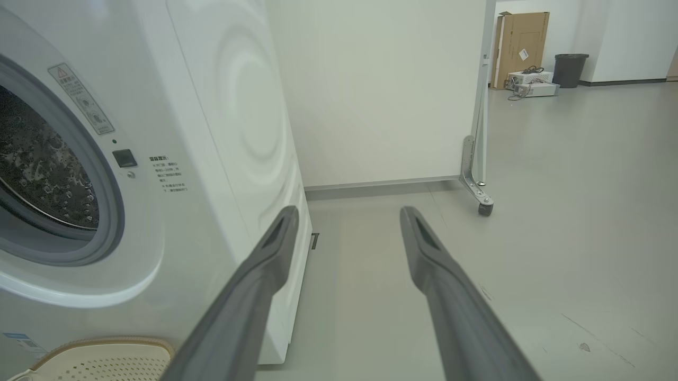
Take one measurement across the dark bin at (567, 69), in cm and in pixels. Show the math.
Real size ≈ 27.9 cm
Endpoints: (554, 68), (581, 71)
Size in pixels = sqrt((581 - 554)^2 + (71 - 68)^2) = 27 px
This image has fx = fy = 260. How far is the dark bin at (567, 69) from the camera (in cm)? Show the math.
Distance from the camera = focal length * real size / size in pixels = 260 * 27.9 / 27 = 268.7 cm
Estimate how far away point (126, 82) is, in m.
0.250
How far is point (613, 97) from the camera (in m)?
2.059
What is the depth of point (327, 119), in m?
0.908
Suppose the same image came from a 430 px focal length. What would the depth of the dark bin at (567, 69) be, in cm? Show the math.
Distance from the camera = focal length * real size / size in pixels = 430 * 27.9 / 27 = 444.3 cm
